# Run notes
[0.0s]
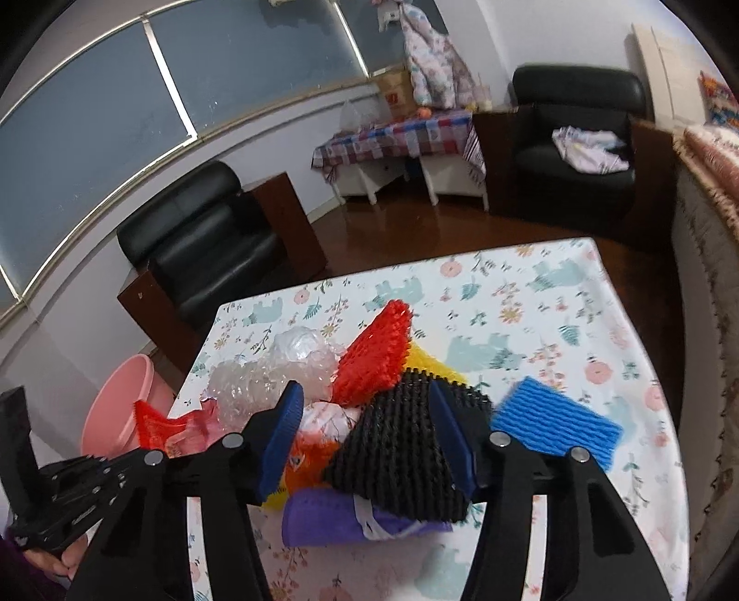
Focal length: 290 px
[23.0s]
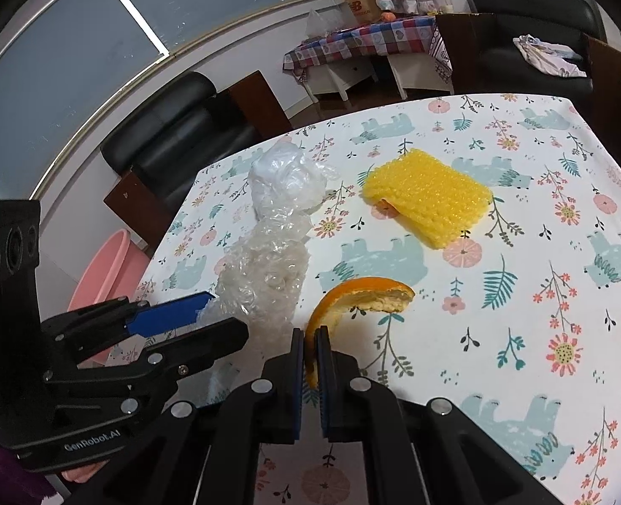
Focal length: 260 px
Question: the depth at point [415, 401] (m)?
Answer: 0.09 m

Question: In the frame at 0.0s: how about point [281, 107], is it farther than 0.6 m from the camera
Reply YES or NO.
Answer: YES

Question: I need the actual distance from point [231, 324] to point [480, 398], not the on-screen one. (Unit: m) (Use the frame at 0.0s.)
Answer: 0.34 m

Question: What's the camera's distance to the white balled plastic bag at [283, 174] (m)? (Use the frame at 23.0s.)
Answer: 0.18 m

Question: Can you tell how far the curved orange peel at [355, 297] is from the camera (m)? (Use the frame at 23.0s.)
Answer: 0.13 m

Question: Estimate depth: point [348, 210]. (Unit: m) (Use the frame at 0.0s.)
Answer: 2.05 m

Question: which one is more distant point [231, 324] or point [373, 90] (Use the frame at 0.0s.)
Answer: point [373, 90]

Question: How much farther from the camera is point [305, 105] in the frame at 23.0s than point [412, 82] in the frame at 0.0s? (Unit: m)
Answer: 0.73 m

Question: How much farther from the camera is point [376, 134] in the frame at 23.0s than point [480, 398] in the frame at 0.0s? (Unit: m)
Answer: 0.07 m

